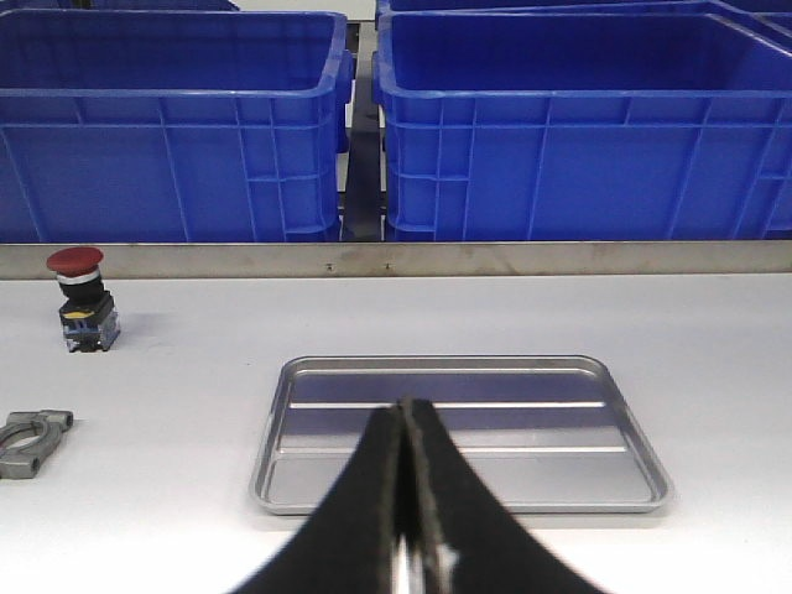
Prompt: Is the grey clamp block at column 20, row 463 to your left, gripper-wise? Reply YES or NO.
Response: YES.

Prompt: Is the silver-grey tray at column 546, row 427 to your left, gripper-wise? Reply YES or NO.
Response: NO.

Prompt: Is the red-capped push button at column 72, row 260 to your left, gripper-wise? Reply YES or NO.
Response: YES.

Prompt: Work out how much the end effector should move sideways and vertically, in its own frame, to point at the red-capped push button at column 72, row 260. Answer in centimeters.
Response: Shift 24.3 cm to the left and 7.3 cm down.

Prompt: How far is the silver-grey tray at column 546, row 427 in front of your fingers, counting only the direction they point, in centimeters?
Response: About 24.3 cm, forward only.

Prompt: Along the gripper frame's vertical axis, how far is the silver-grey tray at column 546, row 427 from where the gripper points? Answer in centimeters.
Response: The up/down move of the end effector in its own frame that lines it up with the silver-grey tray at column 546, row 427 is 15.7 cm down.

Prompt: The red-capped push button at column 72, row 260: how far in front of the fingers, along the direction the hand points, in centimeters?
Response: Close to 33.2 cm.

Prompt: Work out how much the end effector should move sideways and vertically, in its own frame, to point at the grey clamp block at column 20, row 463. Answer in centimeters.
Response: The in-plane displacement from the gripper axis to the grey clamp block at column 20, row 463 amounts to 21.9 cm to the left and 15.1 cm down.

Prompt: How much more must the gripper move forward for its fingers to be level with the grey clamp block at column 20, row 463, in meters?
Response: 0.196 m or so.

